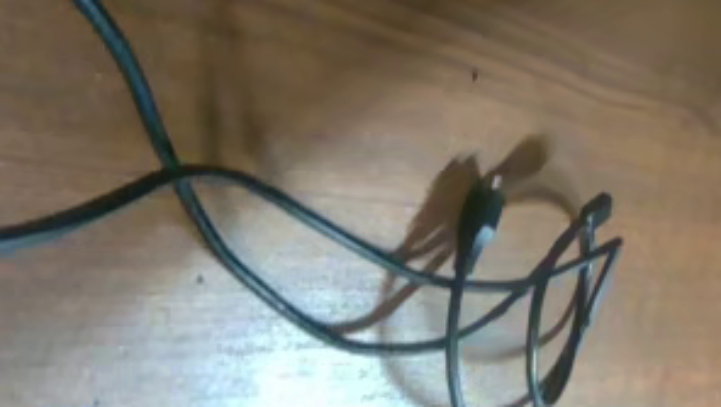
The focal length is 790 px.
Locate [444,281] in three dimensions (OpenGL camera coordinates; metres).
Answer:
(0.043, -0.039, -0.394)

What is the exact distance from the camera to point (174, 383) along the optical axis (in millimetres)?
321

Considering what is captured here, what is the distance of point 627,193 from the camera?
479 millimetres

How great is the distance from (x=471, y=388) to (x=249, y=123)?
0.201m

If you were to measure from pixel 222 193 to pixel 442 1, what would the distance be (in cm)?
13.4

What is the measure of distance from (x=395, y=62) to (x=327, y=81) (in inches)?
1.43

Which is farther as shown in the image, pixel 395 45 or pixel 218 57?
pixel 395 45

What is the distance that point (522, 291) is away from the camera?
17.16 inches

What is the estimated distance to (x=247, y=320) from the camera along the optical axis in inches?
13.21

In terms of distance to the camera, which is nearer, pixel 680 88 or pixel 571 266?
pixel 571 266

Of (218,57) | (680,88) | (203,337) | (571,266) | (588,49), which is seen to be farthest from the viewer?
(680,88)

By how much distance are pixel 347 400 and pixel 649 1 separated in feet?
0.948

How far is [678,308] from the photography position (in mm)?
545

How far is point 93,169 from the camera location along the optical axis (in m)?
0.286

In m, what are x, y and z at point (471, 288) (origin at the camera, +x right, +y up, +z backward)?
(0.058, -0.044, -0.409)

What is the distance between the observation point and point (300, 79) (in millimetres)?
326

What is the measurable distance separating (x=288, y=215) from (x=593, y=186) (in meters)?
0.206

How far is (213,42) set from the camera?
0.987 ft

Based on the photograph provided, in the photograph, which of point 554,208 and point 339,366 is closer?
point 339,366

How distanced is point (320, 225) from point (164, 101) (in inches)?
3.40

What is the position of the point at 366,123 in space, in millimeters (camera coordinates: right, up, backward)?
(4, 35, -349)

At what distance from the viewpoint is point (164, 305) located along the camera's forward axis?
12.30 inches

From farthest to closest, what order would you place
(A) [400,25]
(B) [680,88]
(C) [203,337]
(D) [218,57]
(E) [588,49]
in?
(B) [680,88] → (E) [588,49] → (A) [400,25] → (C) [203,337] → (D) [218,57]
